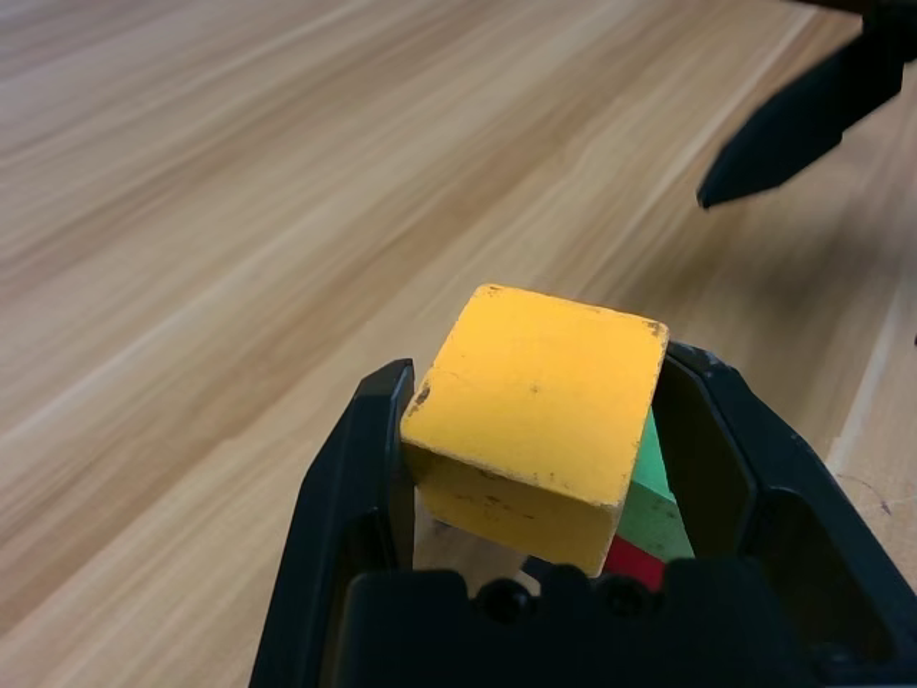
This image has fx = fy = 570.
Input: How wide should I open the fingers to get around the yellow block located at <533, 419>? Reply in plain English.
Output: The yellow block located at <533, 419>: about 39 mm.
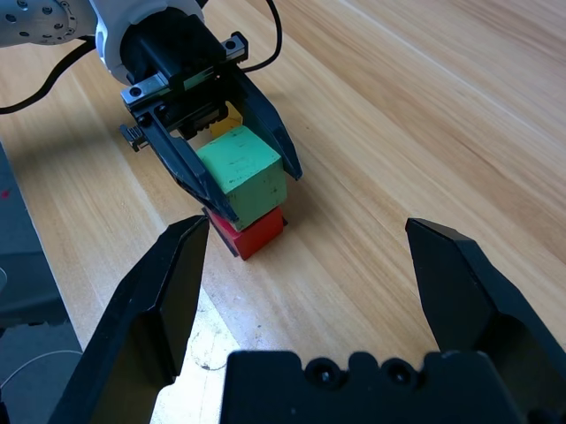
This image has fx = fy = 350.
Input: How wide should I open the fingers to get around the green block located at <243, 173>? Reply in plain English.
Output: The green block located at <243, 173>: about 39 mm.
